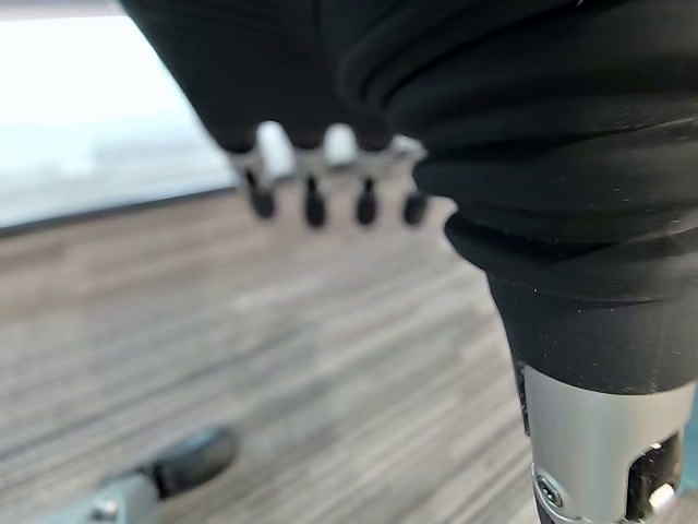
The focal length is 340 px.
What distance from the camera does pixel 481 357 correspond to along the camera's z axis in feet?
2.643

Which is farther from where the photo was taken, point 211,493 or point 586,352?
point 211,493

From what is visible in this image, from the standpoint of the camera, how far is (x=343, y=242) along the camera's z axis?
0.824m

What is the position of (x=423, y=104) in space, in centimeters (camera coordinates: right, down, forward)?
(1.4, -3.7, 7.2)

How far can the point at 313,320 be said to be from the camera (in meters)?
0.705

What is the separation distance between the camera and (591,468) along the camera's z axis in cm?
10.2

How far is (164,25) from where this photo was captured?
0.255 feet

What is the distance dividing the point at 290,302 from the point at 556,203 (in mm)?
663

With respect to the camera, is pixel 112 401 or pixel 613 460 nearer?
pixel 613 460

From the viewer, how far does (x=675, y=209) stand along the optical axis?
0.074 metres

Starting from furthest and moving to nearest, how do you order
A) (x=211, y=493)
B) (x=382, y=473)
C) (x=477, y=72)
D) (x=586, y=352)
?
1. (x=382, y=473)
2. (x=211, y=493)
3. (x=586, y=352)
4. (x=477, y=72)

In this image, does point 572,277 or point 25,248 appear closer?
point 572,277

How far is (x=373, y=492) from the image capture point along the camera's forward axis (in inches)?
23.24

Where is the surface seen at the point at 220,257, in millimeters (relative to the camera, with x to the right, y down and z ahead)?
(-276, -50, 695)

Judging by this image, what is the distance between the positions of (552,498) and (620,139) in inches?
5.23

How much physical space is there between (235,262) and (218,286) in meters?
0.062

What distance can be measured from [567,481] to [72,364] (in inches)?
26.11

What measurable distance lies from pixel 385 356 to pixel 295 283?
0.248 metres

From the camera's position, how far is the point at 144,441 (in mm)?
522

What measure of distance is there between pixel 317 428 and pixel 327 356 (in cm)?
13.3

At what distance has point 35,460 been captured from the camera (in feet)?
1.533

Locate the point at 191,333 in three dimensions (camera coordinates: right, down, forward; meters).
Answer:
(-0.295, 0.093, 0.612)

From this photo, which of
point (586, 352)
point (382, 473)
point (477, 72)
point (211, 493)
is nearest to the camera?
point (477, 72)
